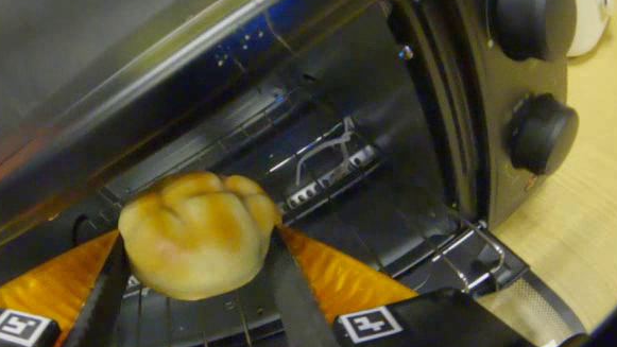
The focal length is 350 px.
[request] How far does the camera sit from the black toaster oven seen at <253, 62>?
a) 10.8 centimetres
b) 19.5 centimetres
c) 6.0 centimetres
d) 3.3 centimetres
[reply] c
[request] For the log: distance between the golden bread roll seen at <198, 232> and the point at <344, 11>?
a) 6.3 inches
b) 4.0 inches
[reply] b
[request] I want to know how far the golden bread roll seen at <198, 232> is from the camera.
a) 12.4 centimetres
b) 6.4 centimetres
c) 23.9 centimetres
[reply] a
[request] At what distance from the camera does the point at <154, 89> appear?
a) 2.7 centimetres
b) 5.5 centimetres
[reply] b
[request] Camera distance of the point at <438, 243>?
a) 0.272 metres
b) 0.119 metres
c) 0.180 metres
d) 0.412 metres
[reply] c
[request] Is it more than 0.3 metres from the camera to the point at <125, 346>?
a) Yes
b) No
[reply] b
